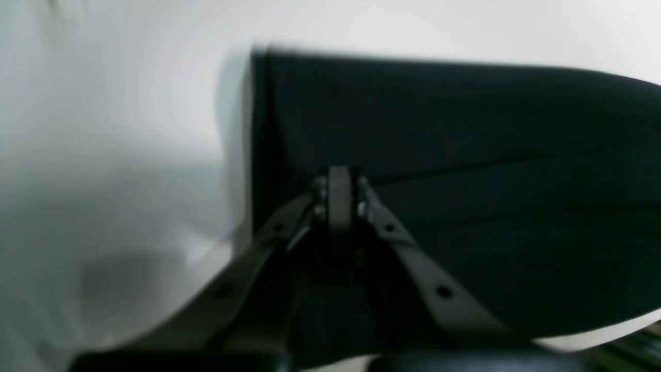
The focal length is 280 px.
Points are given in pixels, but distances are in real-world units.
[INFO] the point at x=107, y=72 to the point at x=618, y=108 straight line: 34.8 centimetres
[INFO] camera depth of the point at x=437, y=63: 18.9 centimetres
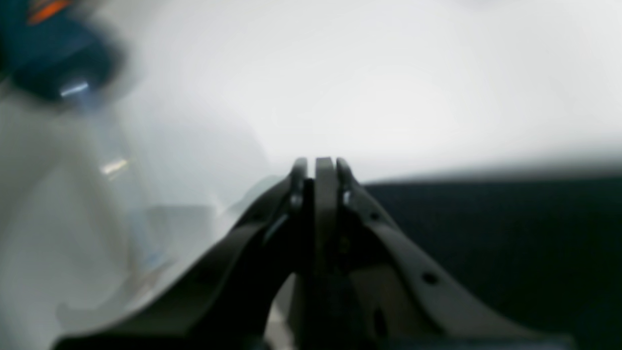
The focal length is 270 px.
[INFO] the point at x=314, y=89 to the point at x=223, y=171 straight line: 7.1 centimetres
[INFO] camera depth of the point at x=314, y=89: 15.9 centimetres
